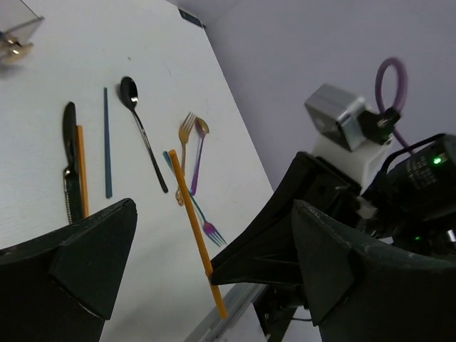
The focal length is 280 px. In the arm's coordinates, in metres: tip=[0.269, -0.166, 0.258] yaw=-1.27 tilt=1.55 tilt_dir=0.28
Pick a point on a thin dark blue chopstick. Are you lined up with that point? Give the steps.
Thin dark blue chopstick: at (108, 181)
Where the gripper would land if lowered straight down: (16, 285)
Offset right in the picture ≈ 0.053 m
Offset up in the picture ≈ 0.155 m
Picture right, in the arm's axes = (cos(yaw), sin(yaw)) = (cos(-1.27), sin(-1.27)) = (0.296, -0.955)
Picture up, in the arm's axes = (-sin(yaw), cos(yaw)) = (0.955, 0.296)
Move = offset right · picture right + offset up · picture up = 0.053 · (0.296, -0.955) + 0.155 · (0.955, 0.296) = (0.164, -0.005) m
Target = tip + move = (0.269, -0.166) + (0.164, -0.005) = (0.433, -0.171) m
Distance to move = √(0.164² + (-0.005)²) = 0.164 m
Lined up (within 0.02 m)? 0.164 ≥ 0.02, so no
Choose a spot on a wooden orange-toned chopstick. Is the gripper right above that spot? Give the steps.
Wooden orange-toned chopstick: at (84, 196)
Where the gripper would land if lowered straight down: (16, 285)
Offset right in the picture ≈ 0.029 m
Offset up in the picture ≈ 0.118 m
Picture right, in the arm's axes = (cos(yaw), sin(yaw)) = (cos(-1.27), sin(-1.27)) = (0.296, -0.955)
Picture up, in the arm's axes = (-sin(yaw), cos(yaw)) = (0.955, 0.296)
Move = offset right · picture right + offset up · picture up = 0.029 · (0.296, -0.955) + 0.118 · (0.955, 0.296) = (0.121, 0.007) m
Target = tip + move = (0.269, -0.166) + (0.121, 0.007) = (0.390, -0.159) m
Distance to move = √(0.121² + 0.007²) = 0.121 m
Lined up (within 0.02 m)? 0.121 ≥ 0.02, so no
